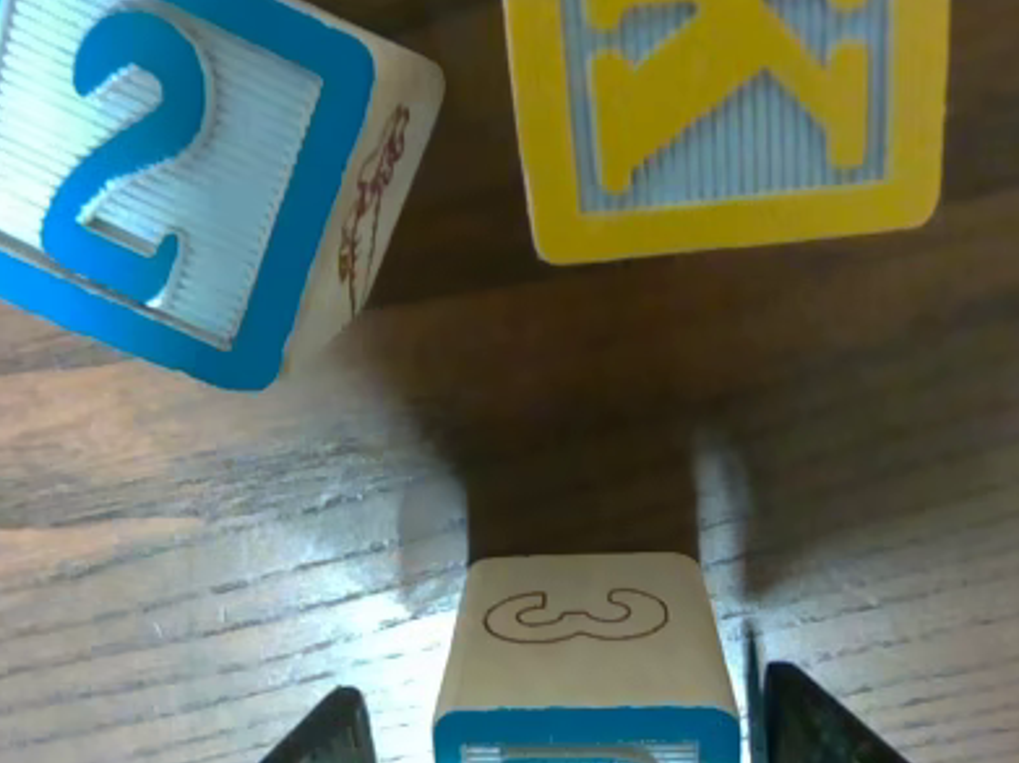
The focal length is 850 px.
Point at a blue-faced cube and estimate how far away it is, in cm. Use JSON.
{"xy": [587, 722], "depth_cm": 7.8}
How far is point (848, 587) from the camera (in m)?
0.108
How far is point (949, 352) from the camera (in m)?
0.096
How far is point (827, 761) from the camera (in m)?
0.073
